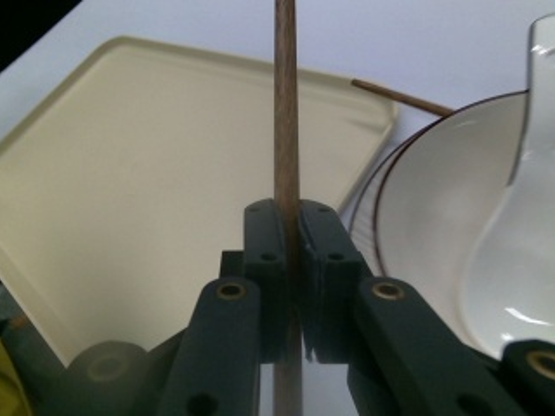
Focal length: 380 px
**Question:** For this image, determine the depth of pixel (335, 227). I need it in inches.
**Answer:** ~3.6 inches

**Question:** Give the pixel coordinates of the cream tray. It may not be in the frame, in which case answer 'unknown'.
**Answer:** (118, 148)

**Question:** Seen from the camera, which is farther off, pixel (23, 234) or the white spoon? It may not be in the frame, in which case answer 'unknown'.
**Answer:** pixel (23, 234)

